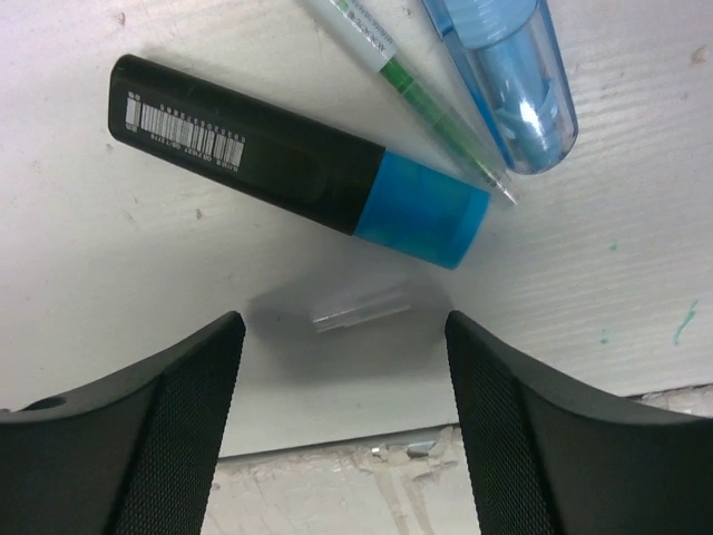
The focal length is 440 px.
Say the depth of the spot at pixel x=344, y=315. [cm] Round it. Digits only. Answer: 15
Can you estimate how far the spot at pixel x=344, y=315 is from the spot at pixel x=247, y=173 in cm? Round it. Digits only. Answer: 6
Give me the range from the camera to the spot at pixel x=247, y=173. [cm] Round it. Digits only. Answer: 12
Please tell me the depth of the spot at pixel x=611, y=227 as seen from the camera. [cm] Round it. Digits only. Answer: 13
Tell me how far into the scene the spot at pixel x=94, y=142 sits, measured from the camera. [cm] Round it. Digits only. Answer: 13
